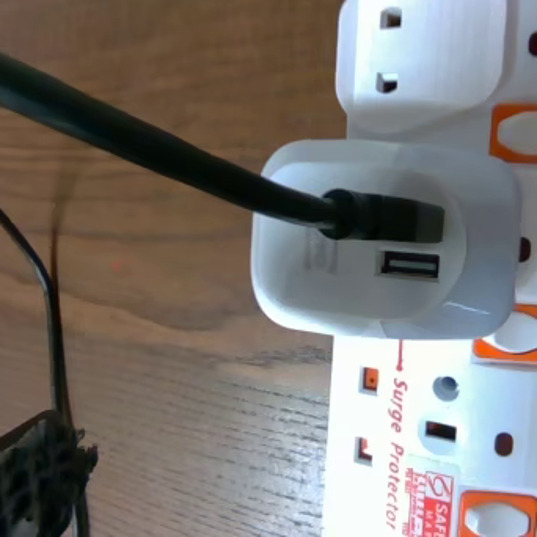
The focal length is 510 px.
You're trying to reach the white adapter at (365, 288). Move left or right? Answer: Right!
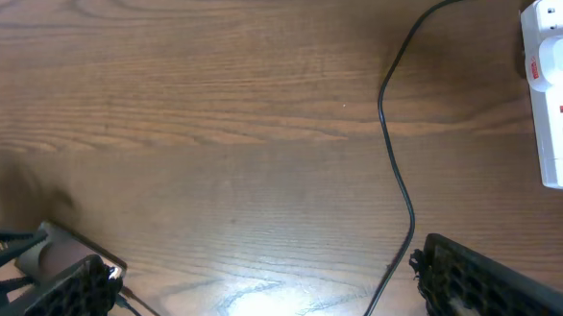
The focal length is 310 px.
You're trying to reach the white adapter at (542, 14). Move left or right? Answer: Right!
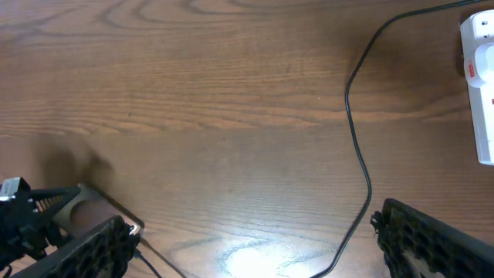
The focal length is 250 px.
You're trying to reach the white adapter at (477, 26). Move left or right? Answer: Right!
